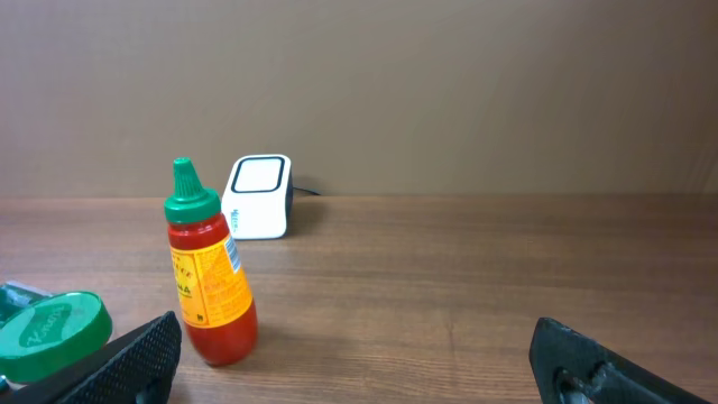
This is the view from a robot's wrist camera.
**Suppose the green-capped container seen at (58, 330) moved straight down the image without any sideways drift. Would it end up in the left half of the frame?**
yes

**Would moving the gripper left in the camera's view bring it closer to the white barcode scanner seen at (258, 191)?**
yes

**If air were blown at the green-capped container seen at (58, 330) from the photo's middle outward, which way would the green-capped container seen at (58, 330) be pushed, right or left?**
left

